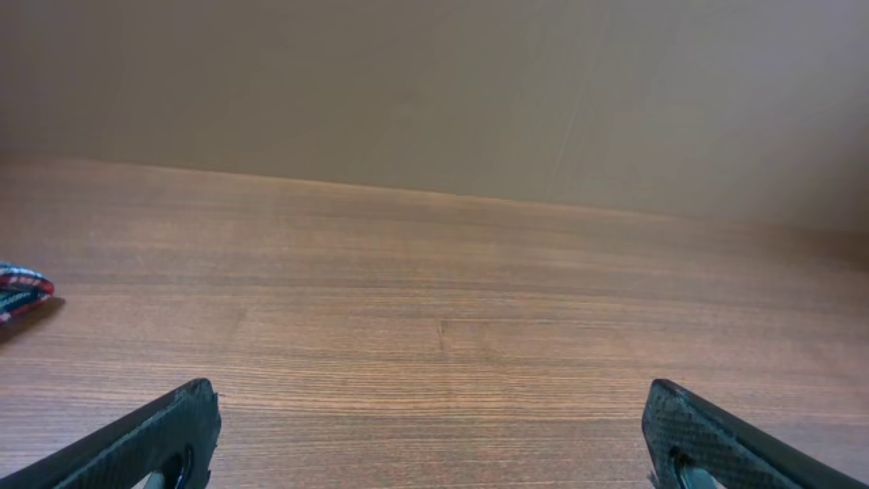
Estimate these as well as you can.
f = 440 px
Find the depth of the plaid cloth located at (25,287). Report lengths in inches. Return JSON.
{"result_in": 13}
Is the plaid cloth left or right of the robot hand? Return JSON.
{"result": "left"}
